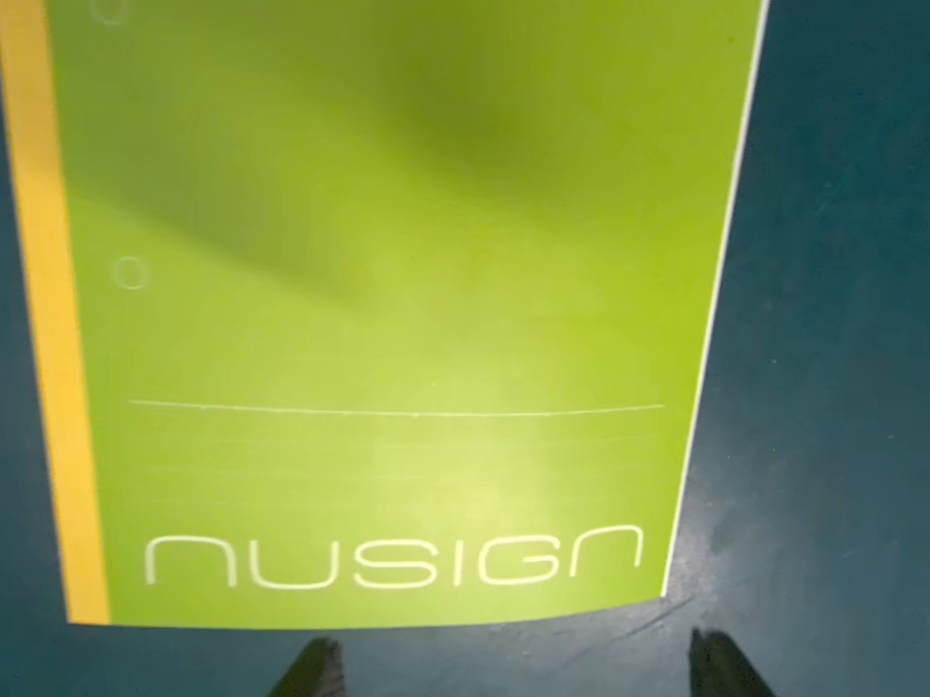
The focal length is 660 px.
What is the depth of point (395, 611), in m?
0.182
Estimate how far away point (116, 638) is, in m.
0.177
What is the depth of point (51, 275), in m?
0.143
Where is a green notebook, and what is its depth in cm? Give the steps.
Location: (403, 91)
Edges: (9, 129), (745, 129)
Span in the image = 745 - 9 = 736 px
True span ~ 15.8 cm
Depth = focal length * true span / span in the image = 660 * 15.8 / 736 = 14.2 cm
